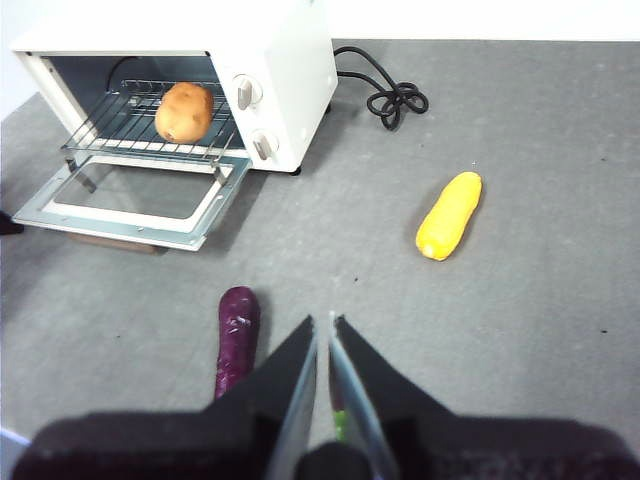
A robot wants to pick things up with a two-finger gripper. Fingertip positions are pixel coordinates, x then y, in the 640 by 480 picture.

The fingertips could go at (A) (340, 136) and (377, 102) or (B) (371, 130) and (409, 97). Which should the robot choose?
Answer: B

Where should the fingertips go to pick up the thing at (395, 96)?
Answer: [[369, 90], [392, 74]]

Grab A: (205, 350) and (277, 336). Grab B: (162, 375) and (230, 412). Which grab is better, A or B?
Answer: A

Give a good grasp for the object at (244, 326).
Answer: [[215, 347], [268, 337]]

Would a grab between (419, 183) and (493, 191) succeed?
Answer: No

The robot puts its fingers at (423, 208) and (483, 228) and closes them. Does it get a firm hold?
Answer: Yes

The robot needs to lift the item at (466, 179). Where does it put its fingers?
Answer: [[409, 220], [487, 230]]

